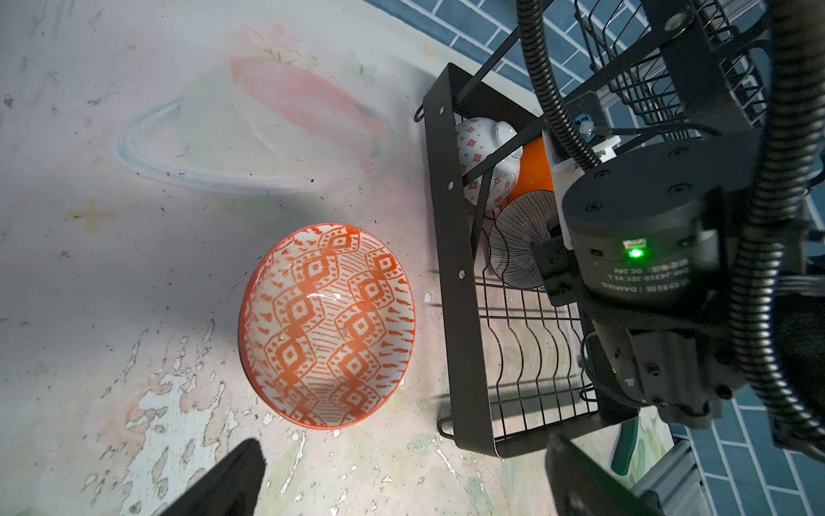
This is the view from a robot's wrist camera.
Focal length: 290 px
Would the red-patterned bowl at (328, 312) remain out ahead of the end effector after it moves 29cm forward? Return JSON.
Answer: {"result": false}
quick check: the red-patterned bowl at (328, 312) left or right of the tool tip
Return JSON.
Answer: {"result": "left"}
